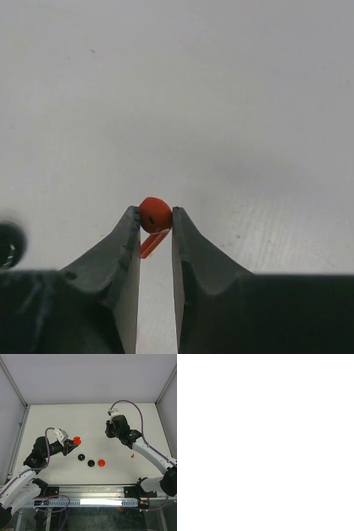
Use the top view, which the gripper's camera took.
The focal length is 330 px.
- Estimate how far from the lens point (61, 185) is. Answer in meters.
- Approximately 0.339 m.
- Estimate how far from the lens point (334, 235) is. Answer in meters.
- Approximately 0.312 m.
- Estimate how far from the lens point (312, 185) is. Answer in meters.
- Approximately 0.317 m.
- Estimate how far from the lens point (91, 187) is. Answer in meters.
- Approximately 0.336 m.
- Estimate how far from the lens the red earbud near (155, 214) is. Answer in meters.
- Approximately 0.141 m.
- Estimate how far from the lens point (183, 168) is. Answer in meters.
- Approximately 0.329 m.
